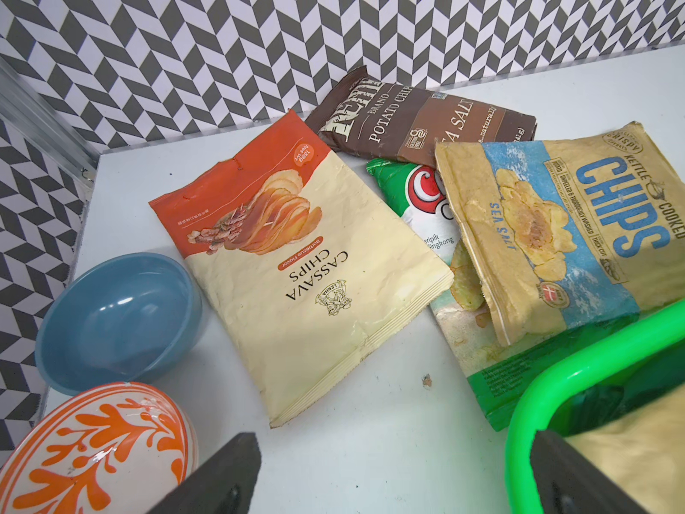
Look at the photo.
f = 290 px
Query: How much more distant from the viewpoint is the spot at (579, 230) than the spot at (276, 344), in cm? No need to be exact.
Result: 4 cm
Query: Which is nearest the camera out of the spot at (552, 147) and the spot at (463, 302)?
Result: the spot at (463, 302)
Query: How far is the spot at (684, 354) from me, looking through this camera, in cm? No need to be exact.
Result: 17 cm
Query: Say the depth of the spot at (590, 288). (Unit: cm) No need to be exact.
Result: 24 cm
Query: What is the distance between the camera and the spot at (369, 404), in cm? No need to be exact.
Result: 24 cm
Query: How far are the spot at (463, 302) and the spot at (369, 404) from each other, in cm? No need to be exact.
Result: 12 cm
